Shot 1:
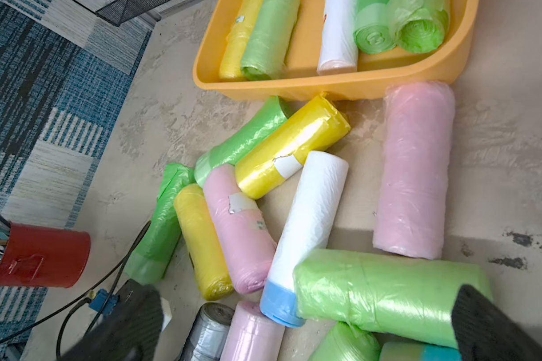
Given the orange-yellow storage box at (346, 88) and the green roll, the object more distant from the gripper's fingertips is the orange-yellow storage box.
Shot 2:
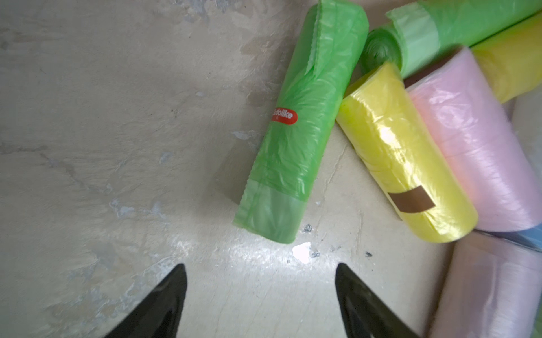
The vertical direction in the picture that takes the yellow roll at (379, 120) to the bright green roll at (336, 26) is up.
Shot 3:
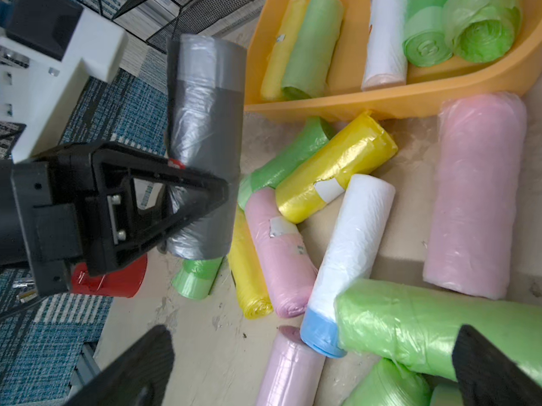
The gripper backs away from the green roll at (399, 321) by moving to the left.
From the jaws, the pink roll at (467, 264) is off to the right as seen in the photo.
